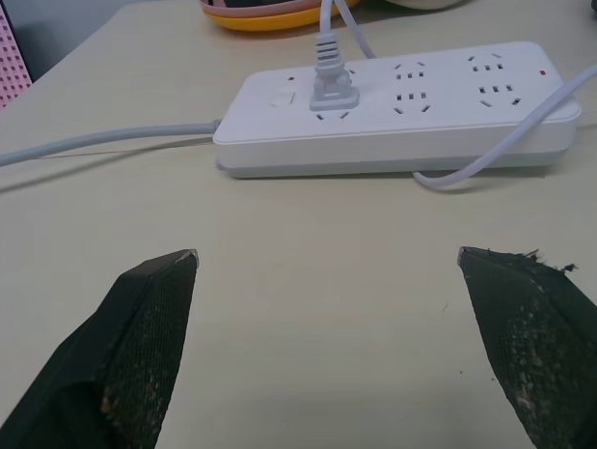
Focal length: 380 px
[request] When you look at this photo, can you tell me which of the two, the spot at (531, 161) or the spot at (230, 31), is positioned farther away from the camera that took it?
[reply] The spot at (230, 31)
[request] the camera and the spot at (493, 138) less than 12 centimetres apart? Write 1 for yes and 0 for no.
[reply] 0
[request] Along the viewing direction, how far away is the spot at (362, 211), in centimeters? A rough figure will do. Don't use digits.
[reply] Twenty centimetres
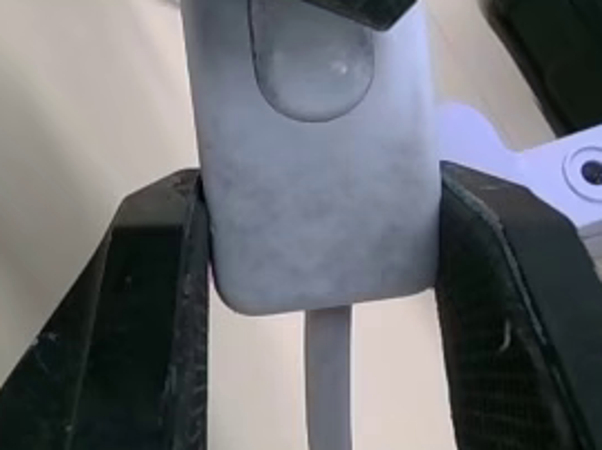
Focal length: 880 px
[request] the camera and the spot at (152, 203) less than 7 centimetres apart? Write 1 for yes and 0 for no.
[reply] 0
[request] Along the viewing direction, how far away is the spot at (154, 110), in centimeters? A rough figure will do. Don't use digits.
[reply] Twenty-three centimetres
